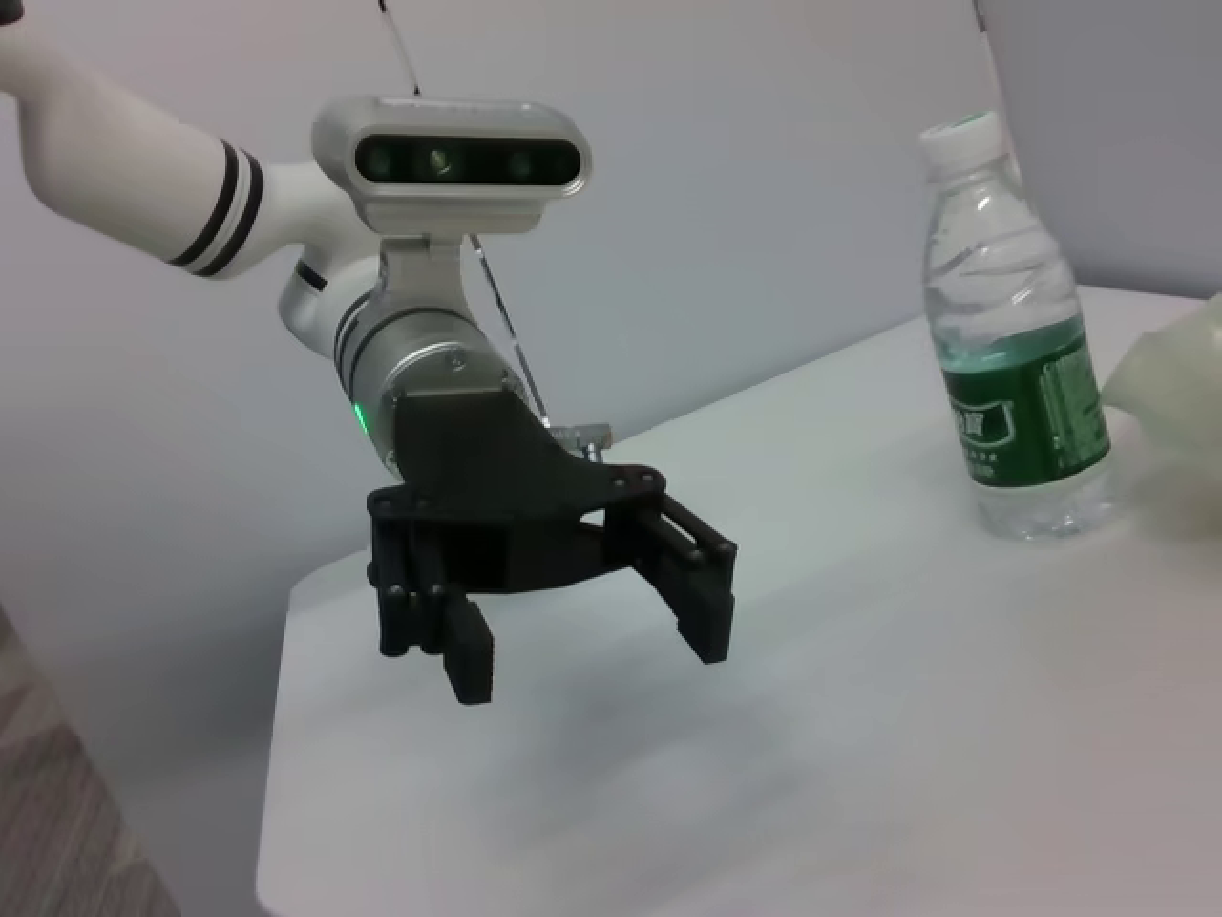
1. Depth to the fruit plate, please. A rough figure will do.
Roughly 0.50 m
2. Depth of the bottle from the viewer? A rough figure will do.
Roughly 0.47 m
3. What would the bottle measure tip to tip? A rough figure will do.
Roughly 0.18 m
